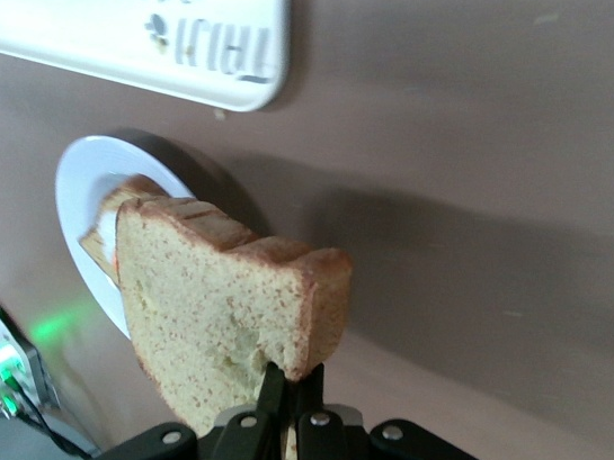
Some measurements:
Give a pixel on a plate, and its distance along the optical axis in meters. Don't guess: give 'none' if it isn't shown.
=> (74, 185), 0.365 m
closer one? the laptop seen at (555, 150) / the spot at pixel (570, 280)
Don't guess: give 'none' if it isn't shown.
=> none
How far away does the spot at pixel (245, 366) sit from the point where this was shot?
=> around 0.166 m
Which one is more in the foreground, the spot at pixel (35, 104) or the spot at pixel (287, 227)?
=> the spot at pixel (287, 227)
